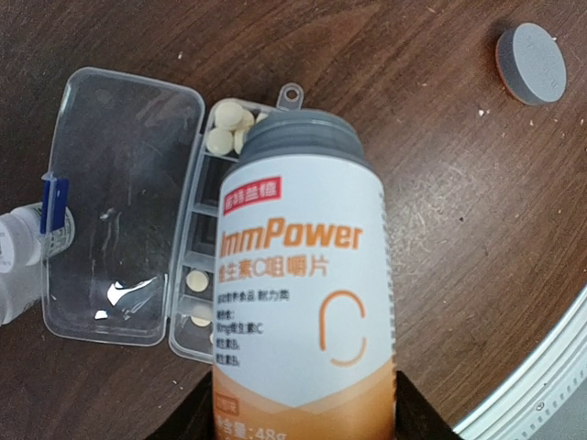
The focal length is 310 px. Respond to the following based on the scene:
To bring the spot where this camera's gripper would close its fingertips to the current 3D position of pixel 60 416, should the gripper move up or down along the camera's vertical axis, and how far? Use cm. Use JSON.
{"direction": "down", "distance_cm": 9.9}

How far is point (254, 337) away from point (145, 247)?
0.111 metres

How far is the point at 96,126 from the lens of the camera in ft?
0.434

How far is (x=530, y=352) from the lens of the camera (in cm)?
19.1

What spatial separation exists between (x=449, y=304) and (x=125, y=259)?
190mm

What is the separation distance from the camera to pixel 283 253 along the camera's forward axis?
67 mm

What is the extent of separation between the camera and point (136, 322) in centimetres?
15.5

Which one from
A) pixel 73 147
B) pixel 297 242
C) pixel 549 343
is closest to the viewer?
pixel 297 242

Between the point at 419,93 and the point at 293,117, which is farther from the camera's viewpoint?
the point at 419,93

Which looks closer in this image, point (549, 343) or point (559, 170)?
point (559, 170)

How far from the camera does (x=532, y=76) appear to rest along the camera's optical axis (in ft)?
0.427

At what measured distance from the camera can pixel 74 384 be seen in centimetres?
16.0

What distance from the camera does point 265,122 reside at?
0.088 meters

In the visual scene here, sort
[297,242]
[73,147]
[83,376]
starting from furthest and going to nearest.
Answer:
[83,376]
[73,147]
[297,242]

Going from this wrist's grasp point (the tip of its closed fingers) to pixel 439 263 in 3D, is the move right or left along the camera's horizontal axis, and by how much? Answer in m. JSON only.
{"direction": "right", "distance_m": 0.078}

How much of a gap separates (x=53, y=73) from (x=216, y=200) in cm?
12.8

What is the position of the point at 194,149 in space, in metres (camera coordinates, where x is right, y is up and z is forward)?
(-0.048, 0.035, 0.130)

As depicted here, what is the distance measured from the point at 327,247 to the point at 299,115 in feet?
0.140

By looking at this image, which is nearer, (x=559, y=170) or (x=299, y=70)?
(x=299, y=70)

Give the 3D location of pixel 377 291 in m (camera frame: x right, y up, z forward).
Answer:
(0.018, -0.015, 0.071)

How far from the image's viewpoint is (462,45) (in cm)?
14.1

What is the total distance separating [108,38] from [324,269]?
166 millimetres

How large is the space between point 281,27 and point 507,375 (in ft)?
0.946

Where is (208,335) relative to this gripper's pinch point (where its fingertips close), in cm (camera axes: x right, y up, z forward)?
(-5.2, -0.6, 6.5)

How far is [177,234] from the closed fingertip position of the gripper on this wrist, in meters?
0.094

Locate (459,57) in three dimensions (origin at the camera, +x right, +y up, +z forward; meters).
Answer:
(0.091, 0.098, 0.142)

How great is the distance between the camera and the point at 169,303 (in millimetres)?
147
